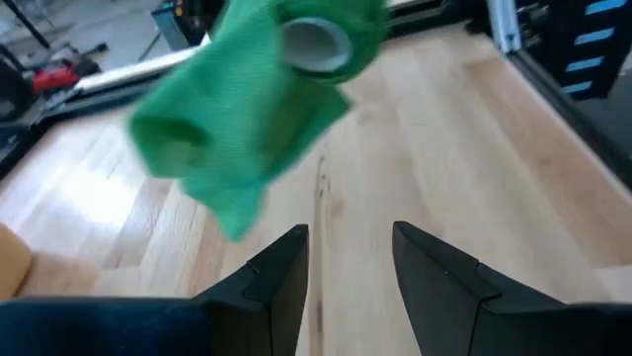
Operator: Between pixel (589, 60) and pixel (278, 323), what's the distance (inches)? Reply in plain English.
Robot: Just about 25.8 inches.
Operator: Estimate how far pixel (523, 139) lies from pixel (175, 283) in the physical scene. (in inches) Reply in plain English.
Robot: Straight line: 13.4 inches.
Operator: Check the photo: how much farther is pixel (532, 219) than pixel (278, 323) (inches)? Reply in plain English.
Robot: About 7.0 inches.
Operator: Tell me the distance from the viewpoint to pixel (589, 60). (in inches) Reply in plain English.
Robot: Around 19.7 inches.
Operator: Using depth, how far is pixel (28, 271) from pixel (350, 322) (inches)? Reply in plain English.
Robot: Close to 13.6 inches.
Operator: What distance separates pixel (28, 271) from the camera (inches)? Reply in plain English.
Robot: Approximately 13.1 inches.
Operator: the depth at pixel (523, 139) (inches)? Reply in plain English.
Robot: 11.5 inches, roughly.
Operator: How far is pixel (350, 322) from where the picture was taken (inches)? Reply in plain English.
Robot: 8.8 inches or so.
